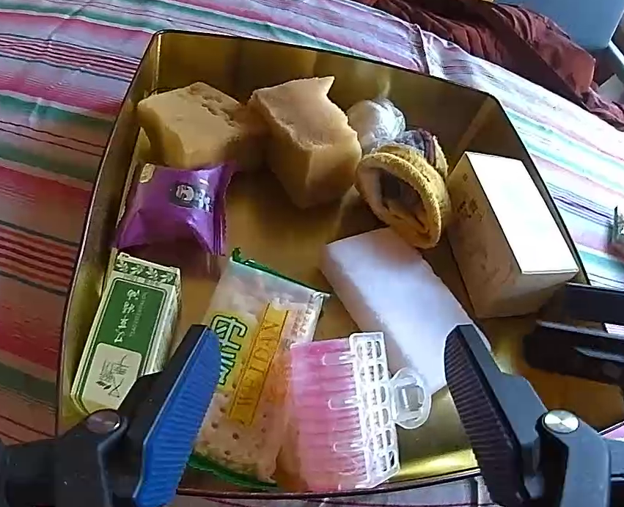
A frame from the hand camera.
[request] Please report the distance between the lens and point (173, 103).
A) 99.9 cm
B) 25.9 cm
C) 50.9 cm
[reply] B
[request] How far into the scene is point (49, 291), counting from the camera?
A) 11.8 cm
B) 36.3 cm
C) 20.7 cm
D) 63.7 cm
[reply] C
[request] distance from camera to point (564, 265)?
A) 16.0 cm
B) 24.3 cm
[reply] B
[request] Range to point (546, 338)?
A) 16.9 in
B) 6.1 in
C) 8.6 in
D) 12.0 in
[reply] B
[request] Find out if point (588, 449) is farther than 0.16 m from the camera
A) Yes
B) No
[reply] B
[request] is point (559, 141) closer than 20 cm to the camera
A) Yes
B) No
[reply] B
